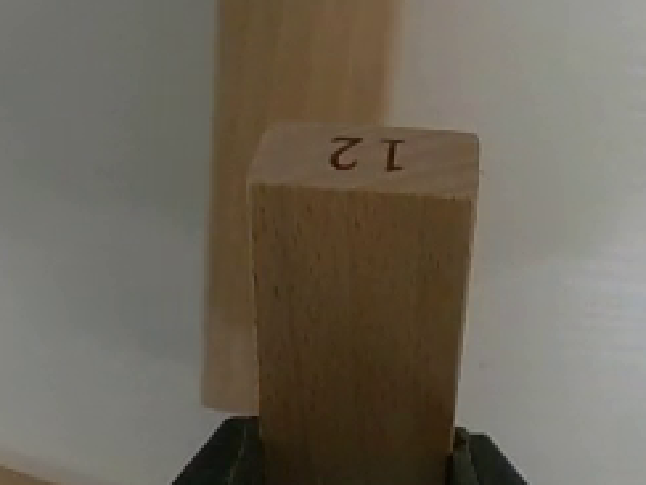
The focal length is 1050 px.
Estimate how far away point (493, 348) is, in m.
0.177
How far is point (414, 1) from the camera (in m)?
0.151
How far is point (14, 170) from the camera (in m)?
0.174
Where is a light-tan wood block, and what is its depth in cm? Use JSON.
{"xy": [361, 208], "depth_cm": 11.1}
